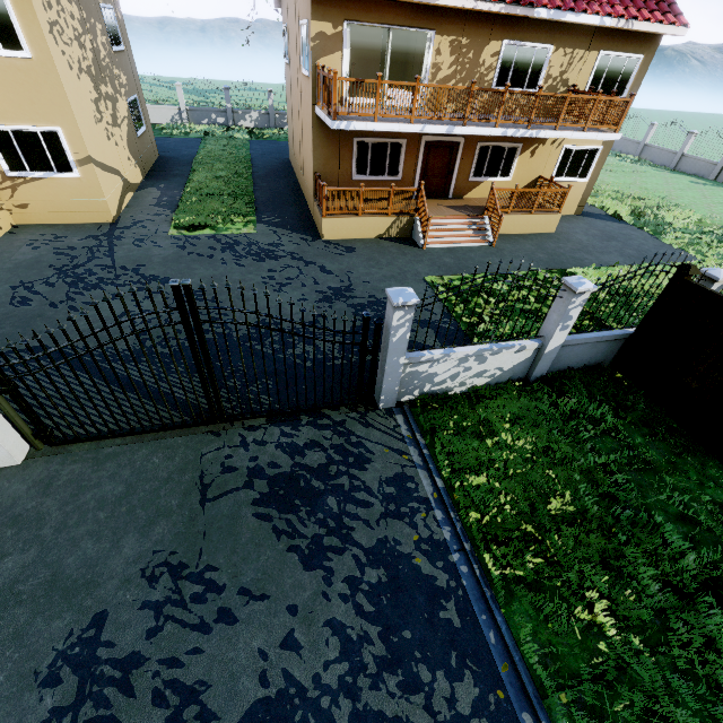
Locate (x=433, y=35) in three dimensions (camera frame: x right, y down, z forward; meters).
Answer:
(2.32, -10.52, 11.67)

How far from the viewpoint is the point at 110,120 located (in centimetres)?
1361

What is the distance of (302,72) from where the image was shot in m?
13.4

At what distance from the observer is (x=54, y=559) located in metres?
4.77

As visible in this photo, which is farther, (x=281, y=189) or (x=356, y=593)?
(x=281, y=189)

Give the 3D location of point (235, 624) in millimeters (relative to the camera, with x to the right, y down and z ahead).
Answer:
(-1528, 3187, 4387)

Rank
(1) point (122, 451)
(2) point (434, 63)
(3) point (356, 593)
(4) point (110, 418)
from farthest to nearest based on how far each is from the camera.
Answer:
(2) point (434, 63)
(4) point (110, 418)
(1) point (122, 451)
(3) point (356, 593)

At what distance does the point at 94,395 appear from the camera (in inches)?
273

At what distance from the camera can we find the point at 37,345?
7895mm

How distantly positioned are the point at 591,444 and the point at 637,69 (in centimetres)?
1588

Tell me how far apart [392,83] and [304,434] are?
9641mm

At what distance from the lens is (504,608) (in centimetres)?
478

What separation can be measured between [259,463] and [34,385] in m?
4.90

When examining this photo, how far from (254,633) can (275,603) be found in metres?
0.36

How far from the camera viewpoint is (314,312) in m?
5.57

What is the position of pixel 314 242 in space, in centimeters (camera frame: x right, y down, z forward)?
(-168, -427, 1295)

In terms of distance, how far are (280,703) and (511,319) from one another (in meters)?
9.26

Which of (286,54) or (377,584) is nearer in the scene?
(377,584)

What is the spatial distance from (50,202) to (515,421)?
15.8 metres

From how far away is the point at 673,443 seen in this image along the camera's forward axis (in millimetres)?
6762

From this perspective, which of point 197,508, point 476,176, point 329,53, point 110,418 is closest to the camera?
point 197,508

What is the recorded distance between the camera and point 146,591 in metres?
4.57

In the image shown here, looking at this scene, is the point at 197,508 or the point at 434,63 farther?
the point at 434,63
